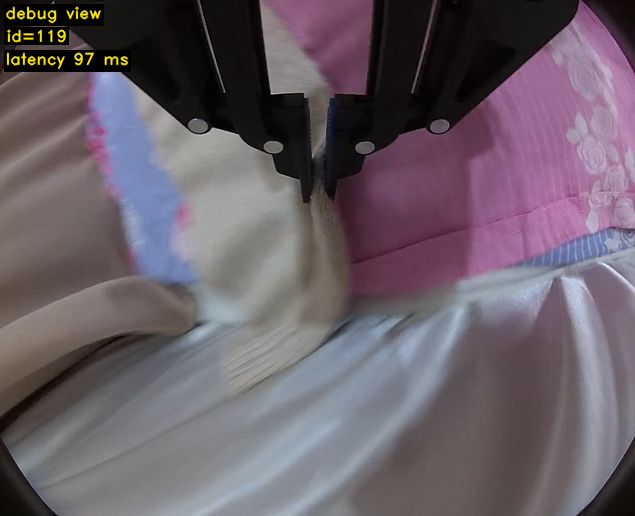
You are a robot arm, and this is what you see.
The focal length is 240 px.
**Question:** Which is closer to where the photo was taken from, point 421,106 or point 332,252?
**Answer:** Point 421,106

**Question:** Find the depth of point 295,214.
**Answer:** 13 cm

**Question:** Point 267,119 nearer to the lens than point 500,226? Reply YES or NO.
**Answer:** YES

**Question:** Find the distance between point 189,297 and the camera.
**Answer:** 21 cm

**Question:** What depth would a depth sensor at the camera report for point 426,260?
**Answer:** 11 cm

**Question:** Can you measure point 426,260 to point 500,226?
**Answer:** 4 cm

